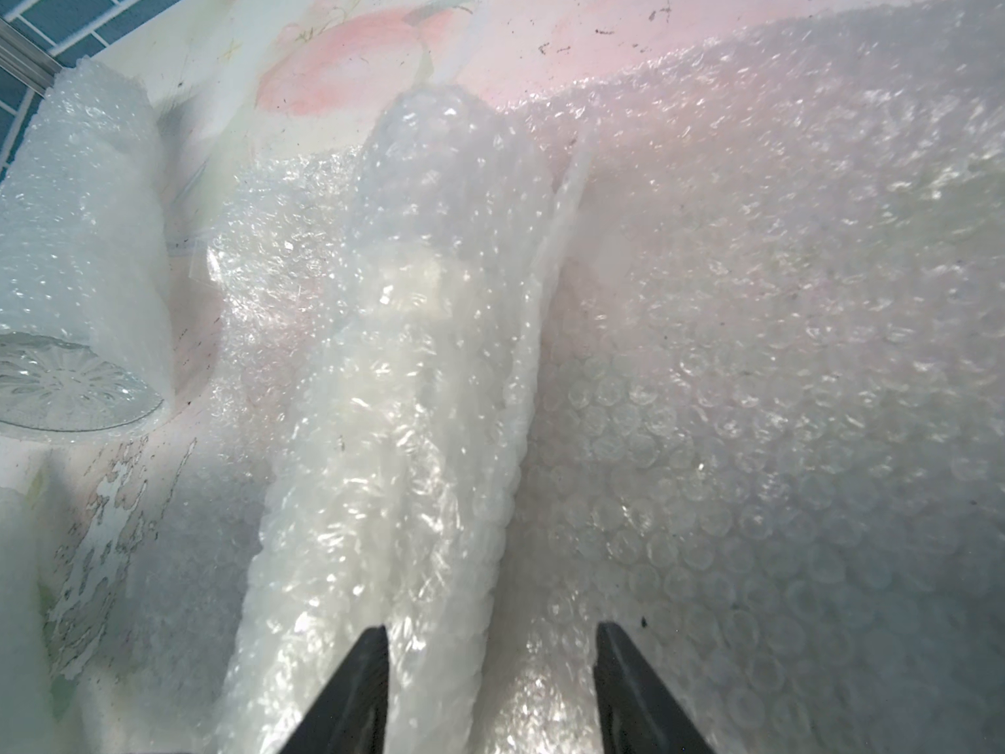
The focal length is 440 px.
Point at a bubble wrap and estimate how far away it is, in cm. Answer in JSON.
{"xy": [48, 359], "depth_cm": 21.6}
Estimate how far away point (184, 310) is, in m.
0.295
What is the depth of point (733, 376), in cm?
14.9
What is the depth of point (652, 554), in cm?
14.3
